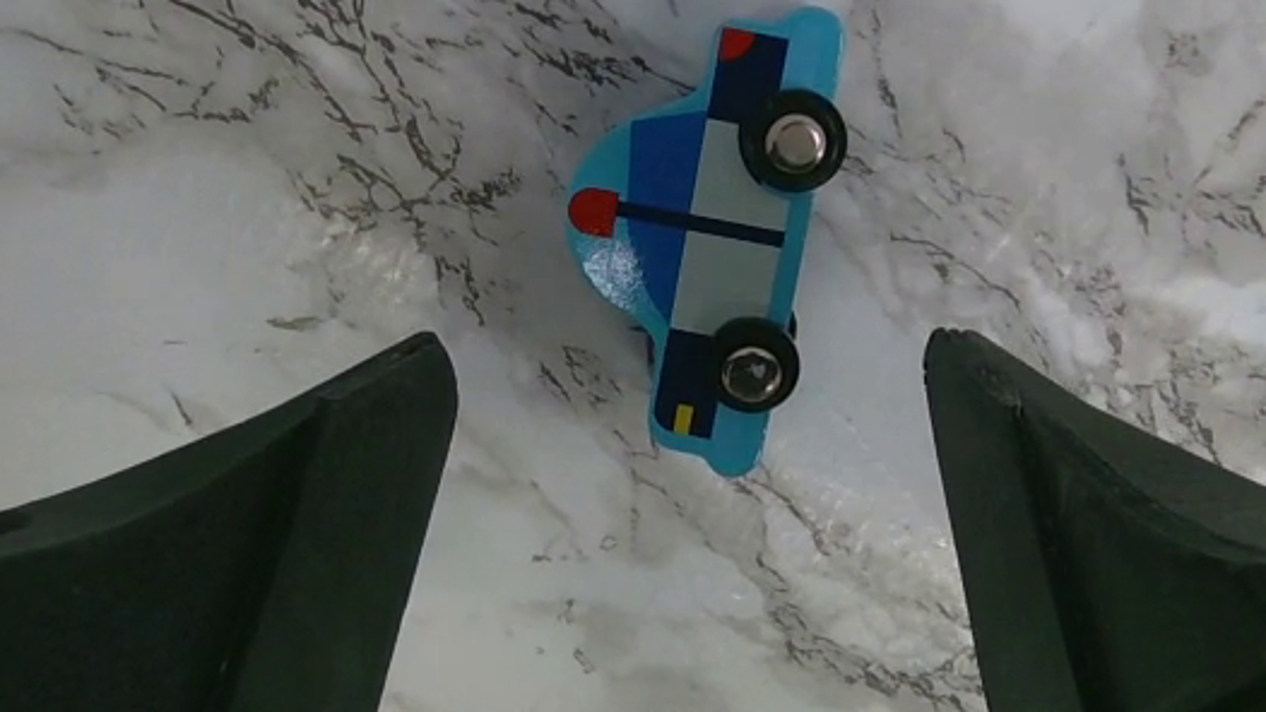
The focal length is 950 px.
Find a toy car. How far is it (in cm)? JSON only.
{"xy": [691, 203], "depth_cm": 15.6}
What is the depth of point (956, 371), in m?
0.13
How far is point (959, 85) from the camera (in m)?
0.17
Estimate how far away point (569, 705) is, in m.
0.20
